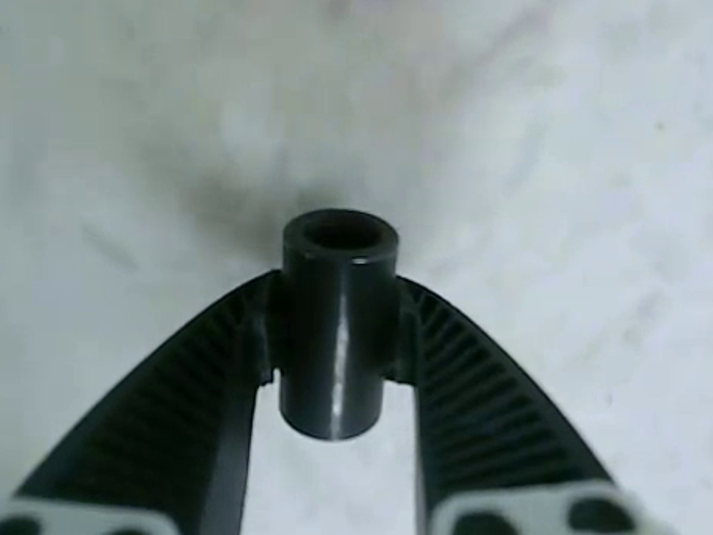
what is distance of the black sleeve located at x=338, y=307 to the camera Roughly 11.5 cm.
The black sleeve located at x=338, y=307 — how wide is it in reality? 2.1 cm wide.
